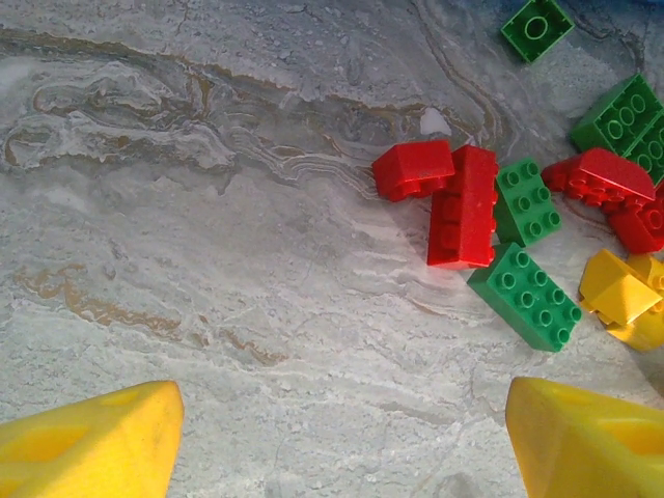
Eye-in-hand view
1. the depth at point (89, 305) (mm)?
182
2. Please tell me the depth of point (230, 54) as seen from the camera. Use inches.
8
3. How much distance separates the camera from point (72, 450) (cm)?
6
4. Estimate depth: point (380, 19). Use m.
0.25
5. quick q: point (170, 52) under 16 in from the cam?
yes
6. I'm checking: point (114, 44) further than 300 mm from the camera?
no
